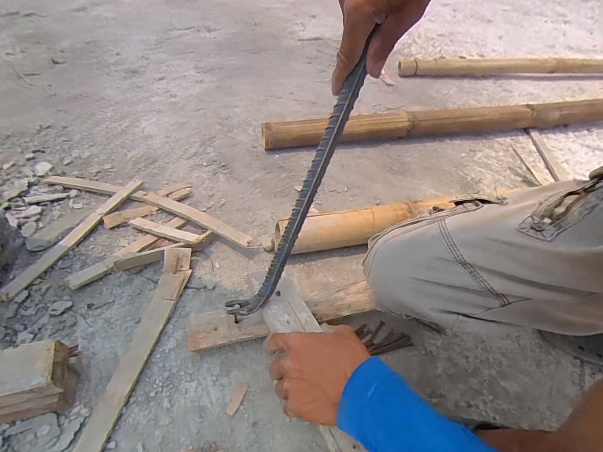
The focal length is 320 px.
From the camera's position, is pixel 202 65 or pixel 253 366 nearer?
pixel 253 366

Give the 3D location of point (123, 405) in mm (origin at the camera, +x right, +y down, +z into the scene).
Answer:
(-230, 232, 419)

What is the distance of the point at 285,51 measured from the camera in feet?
4.230

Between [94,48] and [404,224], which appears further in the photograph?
[94,48]

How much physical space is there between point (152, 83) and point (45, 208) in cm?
61.5

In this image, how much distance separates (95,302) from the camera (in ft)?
1.708

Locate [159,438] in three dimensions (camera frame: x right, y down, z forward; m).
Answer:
(-0.177, 0.265, 0.405)

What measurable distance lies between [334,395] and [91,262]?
487 mm

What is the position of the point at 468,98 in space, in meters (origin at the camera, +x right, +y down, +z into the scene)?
(0.566, -0.432, 1.099)

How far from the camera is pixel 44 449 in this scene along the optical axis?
15.19 inches

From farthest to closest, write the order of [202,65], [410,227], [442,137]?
[202,65]
[442,137]
[410,227]

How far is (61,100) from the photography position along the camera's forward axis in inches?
37.60

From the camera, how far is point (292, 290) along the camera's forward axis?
46.4 centimetres

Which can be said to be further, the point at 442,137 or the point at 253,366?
the point at 442,137

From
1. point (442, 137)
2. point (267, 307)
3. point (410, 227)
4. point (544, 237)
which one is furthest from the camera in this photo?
point (442, 137)

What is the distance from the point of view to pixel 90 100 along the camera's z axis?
0.962m

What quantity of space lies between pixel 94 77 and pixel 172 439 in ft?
3.718

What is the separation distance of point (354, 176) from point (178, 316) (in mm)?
476

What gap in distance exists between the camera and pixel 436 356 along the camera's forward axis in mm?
497

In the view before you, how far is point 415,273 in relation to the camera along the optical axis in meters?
0.368

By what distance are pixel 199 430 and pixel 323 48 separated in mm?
1339

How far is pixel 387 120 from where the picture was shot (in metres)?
0.821

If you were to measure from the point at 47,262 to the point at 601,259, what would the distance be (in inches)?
29.61
